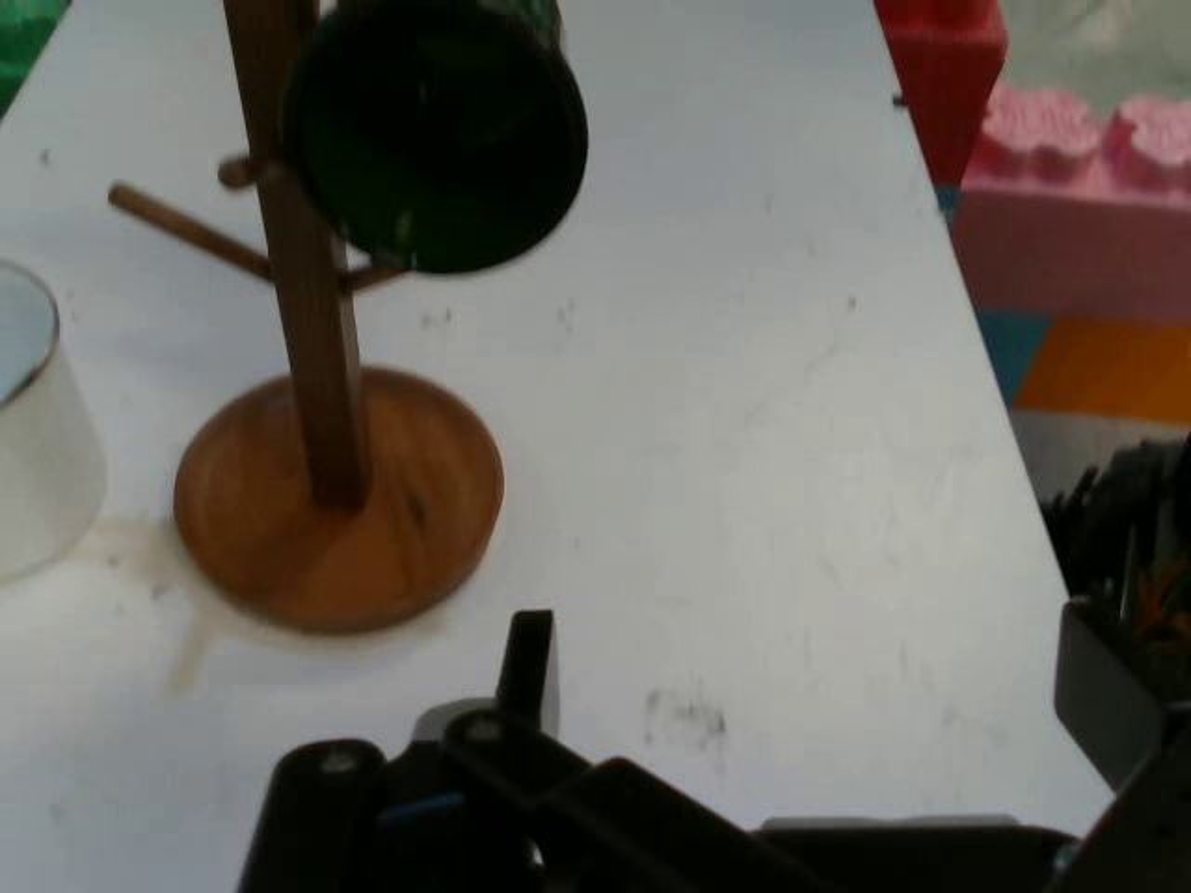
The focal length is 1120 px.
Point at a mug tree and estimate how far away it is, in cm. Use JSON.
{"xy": [341, 499], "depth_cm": 51.9}
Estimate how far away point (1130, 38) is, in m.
2.057
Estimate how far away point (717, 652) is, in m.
0.492
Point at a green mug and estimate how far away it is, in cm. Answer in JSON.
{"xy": [440, 129], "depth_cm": 39.1}
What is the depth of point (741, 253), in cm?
68.1
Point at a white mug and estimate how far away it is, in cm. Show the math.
Location: (30, 428)
Opposite edges: (53, 296), (53, 560)
Size in the image = 560 - 296 = 264 px
Physical size ≈ 11.9 cm
Distance from the camera = focal length · physical size / size in the image = 1120 · 11.9 / 264 = 50.5 cm
